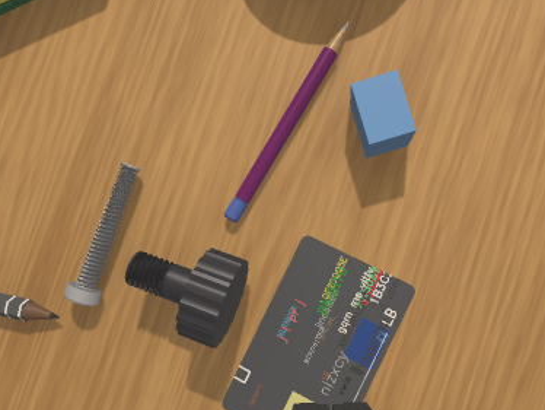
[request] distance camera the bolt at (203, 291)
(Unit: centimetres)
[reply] 18 centimetres.
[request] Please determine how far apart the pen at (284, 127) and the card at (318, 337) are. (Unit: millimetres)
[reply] 94 millimetres.
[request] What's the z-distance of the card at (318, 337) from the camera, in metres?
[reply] 0.21 metres.
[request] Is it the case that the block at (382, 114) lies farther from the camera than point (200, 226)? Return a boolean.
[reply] False
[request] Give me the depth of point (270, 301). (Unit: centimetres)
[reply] 22 centimetres.
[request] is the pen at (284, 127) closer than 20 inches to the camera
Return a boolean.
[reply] True
